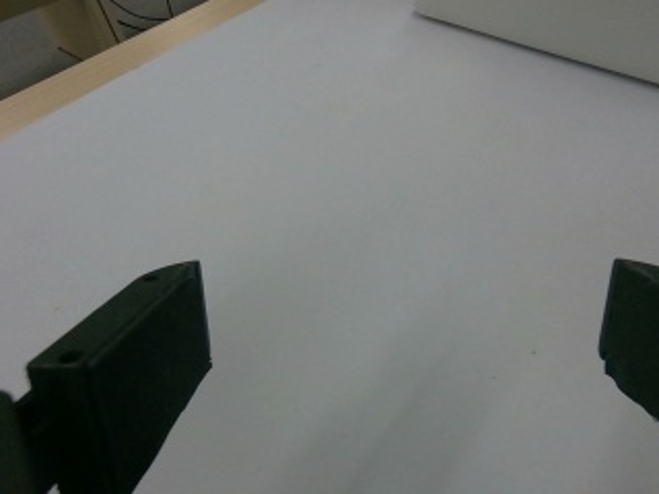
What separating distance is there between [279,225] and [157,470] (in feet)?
0.418

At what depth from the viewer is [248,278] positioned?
22.6 centimetres

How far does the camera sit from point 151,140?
0.309m

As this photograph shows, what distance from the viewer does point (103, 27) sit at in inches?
62.42

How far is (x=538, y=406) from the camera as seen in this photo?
0.559 feet

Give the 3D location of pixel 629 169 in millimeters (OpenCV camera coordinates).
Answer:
(174, -45, 244)

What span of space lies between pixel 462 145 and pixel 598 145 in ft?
0.272

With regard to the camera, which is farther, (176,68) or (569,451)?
(176,68)

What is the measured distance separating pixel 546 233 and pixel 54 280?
0.253 metres

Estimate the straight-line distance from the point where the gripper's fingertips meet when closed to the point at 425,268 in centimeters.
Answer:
11.0

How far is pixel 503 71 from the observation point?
0.323 m

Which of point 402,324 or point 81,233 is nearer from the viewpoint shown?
point 402,324

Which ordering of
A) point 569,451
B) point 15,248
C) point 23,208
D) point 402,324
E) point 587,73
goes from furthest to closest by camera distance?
point 587,73
point 23,208
point 15,248
point 402,324
point 569,451

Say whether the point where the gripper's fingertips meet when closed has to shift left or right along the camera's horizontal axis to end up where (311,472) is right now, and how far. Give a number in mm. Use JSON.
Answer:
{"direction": "left", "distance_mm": 26}

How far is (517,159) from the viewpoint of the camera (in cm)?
26.1

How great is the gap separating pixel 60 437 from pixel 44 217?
0.244 m

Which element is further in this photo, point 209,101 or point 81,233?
point 209,101

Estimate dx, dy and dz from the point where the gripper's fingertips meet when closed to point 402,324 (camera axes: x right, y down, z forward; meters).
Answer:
(0.014, 0.027, 0.089)

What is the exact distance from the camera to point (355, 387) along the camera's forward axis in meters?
0.185

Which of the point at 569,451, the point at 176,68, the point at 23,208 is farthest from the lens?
the point at 176,68

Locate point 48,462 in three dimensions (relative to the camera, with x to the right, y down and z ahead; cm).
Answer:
(-3.8, 2.9, 6.4)

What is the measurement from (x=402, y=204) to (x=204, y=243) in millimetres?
109

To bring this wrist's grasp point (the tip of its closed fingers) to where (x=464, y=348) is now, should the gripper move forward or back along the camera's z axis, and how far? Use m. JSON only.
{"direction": "forward", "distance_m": 0.078}

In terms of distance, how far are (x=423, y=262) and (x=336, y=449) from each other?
97 millimetres

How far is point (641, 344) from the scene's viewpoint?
82 mm

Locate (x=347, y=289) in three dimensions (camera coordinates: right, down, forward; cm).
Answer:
(0.9, 2.0, 21.6)

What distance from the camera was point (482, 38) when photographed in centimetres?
35.5
